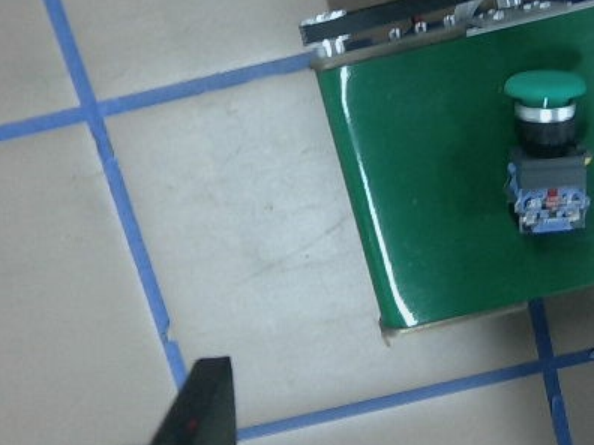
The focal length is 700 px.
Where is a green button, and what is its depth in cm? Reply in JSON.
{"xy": [537, 87], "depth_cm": 34.4}
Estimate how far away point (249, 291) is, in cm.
44.9
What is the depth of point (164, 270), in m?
0.45
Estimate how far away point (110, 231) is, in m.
0.44
